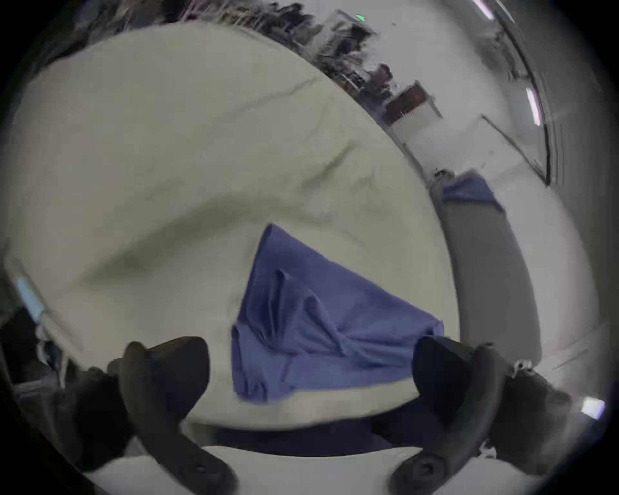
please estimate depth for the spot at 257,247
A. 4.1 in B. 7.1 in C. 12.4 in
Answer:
B
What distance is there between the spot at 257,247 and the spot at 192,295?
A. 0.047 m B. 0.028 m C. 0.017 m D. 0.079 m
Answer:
D
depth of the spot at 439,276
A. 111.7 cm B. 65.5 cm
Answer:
B
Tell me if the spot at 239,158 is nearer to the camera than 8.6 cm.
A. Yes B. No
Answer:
B
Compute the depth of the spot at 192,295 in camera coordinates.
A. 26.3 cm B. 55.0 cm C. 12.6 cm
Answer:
C
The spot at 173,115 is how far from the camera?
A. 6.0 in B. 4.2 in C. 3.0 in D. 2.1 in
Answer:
A
